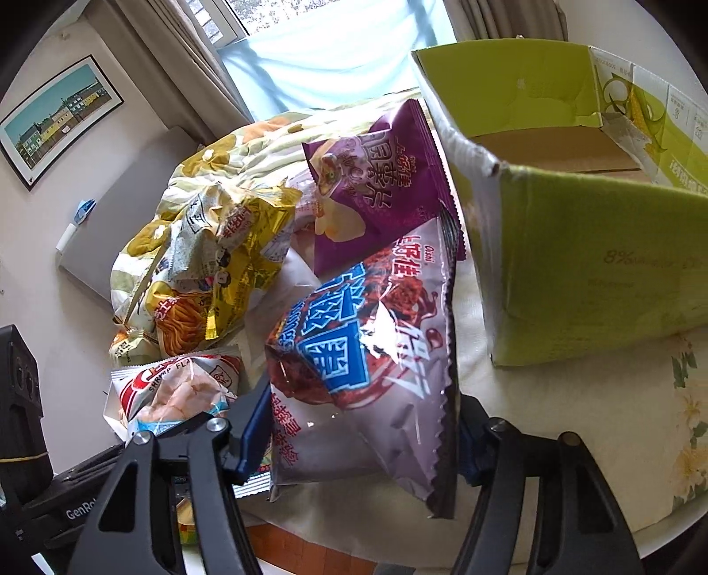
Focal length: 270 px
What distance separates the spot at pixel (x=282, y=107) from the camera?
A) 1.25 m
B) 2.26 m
A
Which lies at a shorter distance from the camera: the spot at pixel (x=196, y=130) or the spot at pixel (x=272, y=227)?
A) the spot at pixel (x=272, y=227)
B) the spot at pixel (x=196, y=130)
A
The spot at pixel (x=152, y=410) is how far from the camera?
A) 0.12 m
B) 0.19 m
A
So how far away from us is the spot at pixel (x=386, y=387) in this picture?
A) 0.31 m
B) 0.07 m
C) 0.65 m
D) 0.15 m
B
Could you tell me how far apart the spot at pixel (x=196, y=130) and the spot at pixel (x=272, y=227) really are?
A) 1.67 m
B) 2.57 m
A
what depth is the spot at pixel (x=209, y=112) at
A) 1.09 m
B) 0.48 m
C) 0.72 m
A
